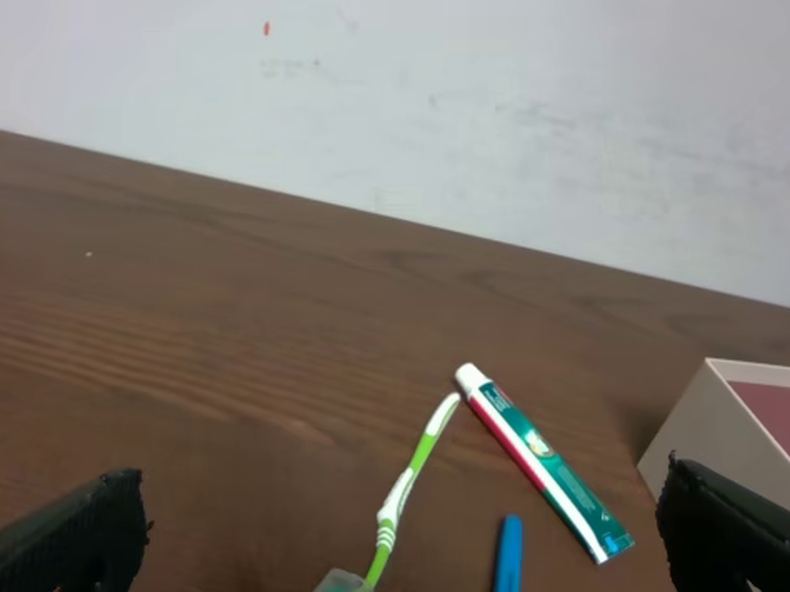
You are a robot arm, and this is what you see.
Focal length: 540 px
(1) How far is the toothpaste tube at (590, 519) laterally from where the fingertips are (metres)? Number only. Count right as positive.
Solution: 0.109
(2) What is the depth gap between the gripper fingertips and the toothpaste tube at (590, 519), along the approach direction only (metres)? Number only.
Solution: 0.142
(3) Distance the end effector must still advance to come level with the toothbrush at (390, 514) (metres)? Number only.
Solution: 0.130
